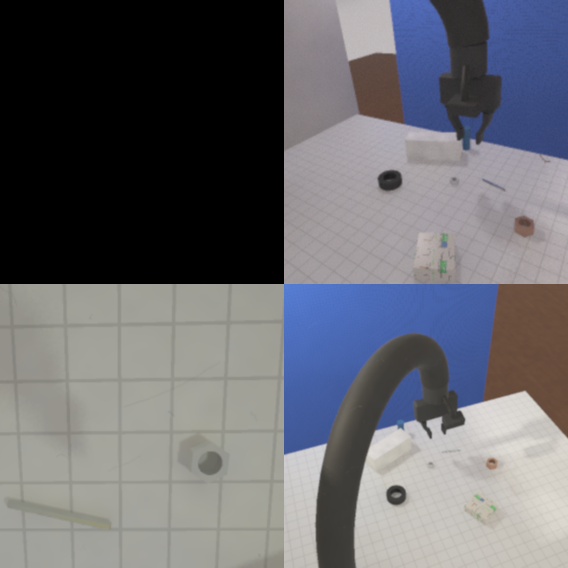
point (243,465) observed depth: 20.4 centimetres.
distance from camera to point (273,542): 20.9 centimetres.
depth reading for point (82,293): 19.0 centimetres.
